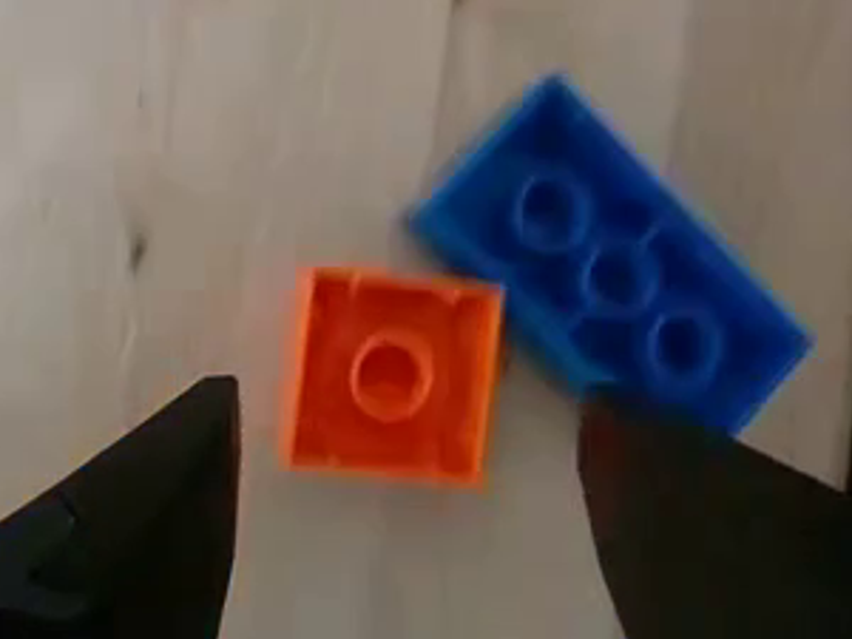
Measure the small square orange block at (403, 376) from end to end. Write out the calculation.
True size: about 3.3 cm
Edges: (291, 365), (492, 385)
Size in the image = sqrt((492 - 291)^2 + (385 - 365)^2) = 202 px
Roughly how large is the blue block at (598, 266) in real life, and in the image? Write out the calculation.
True size: about 6.4 cm
Edges: (478, 144), (747, 418)
Size in the image = sqrt((747 - 478)^2 + (418 - 144)^2) = 384 px
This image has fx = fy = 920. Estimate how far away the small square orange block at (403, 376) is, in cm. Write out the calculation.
Depth = focal length * true size / size in the image = 920 * 3.3 / 202 = 15.0 cm
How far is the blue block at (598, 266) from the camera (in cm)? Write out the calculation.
Depth = focal length * true size / size in the image = 920 * 6.4 / 384 = 15.3 cm
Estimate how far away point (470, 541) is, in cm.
16.8
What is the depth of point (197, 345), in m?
0.16
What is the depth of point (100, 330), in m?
0.16
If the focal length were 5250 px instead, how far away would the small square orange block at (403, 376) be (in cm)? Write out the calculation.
Depth = focal length * true size / size in the image = 5250 * 3.3 / 202 = 85.8 cm
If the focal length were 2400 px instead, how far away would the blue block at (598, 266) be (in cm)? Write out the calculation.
Depth = focal length * true size / size in the image = 2400 * 6.4 / 384 = 40.0 cm
